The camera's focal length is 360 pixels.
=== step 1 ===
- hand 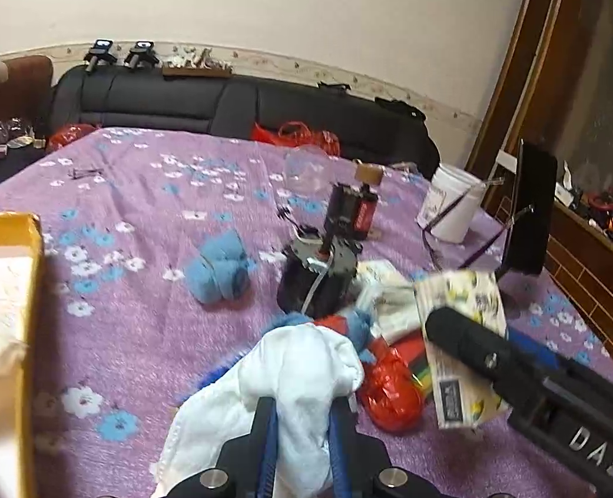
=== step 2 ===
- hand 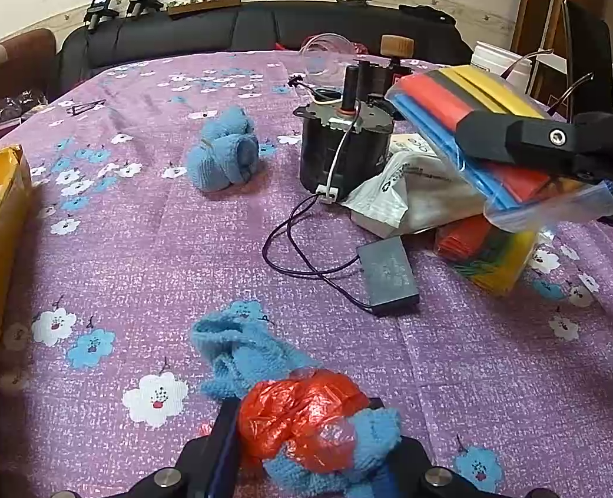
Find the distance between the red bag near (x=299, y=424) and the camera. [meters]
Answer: Approx. 0.090 m
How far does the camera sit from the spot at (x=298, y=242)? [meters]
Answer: Approx. 0.198 m
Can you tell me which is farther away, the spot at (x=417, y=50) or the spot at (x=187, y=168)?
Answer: The spot at (x=417, y=50)
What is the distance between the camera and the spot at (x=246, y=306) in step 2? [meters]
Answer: Approx. 0.161 m
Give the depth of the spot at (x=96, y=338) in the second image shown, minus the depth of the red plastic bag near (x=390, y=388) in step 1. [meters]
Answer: -0.066 m
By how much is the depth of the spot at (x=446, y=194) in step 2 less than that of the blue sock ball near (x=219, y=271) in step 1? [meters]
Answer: 0.078 m
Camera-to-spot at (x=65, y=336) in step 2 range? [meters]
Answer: Approx. 0.138 m
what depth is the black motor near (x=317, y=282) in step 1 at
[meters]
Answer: Approx. 0.267 m
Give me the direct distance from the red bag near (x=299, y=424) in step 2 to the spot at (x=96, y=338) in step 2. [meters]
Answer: Approx. 0.106 m
